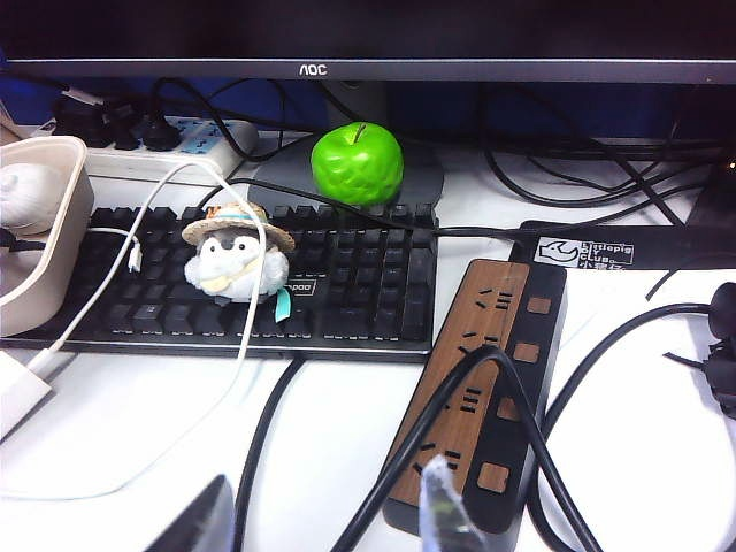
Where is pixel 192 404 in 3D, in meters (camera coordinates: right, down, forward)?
(-0.124, 0.089, 0.358)

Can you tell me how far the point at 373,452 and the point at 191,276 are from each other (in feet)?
0.545

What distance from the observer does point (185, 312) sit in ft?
1.223

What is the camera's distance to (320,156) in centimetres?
44.4

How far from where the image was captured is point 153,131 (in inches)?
22.29

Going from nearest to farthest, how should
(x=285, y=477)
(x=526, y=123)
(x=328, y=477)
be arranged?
(x=328, y=477) → (x=285, y=477) → (x=526, y=123)

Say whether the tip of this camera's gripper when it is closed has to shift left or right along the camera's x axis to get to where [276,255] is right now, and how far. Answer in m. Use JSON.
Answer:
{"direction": "left", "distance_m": 0.057}

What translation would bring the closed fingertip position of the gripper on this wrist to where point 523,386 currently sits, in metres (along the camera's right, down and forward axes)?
(0.095, 0.028, 0.206)

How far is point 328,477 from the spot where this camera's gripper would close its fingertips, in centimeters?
0.2

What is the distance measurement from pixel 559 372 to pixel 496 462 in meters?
0.103

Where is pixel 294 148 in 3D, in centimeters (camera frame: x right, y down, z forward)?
(-9.0, -14.2, 59.2)

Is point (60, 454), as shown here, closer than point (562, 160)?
Yes

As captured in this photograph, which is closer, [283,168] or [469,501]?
[469,501]

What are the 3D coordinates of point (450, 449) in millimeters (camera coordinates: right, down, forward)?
(40, 94, 280)

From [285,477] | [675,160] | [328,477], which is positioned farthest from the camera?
[675,160]

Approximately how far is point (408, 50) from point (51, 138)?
12.26 inches

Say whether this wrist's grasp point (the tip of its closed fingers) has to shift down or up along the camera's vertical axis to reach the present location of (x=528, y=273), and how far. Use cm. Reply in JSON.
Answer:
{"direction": "up", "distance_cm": 3.8}

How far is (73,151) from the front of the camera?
44.1 cm

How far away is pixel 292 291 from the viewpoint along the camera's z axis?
391mm

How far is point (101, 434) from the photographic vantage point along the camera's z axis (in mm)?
347

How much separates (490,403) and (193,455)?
186 millimetres

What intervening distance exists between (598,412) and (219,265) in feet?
0.847

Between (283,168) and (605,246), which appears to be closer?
(605,246)

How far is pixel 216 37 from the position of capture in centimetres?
42.7

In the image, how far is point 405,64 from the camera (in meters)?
0.399

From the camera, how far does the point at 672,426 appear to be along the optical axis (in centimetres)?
31.3

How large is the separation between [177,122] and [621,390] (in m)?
0.545
